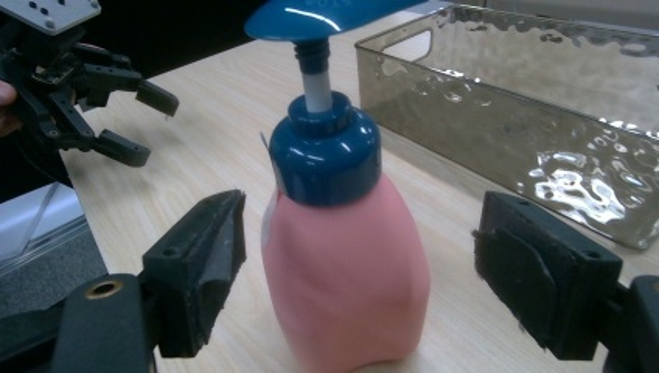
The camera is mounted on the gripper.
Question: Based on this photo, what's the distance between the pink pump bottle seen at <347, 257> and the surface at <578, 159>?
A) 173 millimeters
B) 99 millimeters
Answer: A)

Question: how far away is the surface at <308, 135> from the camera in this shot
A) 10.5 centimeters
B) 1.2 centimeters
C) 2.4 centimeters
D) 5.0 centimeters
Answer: A)

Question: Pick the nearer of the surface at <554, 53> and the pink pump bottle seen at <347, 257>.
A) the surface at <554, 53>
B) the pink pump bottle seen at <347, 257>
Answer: B)

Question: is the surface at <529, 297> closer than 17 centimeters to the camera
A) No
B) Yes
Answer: B)

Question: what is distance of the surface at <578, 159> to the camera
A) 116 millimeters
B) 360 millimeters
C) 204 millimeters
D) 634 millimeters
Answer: C)

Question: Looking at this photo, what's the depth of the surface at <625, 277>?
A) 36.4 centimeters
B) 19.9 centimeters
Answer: B)

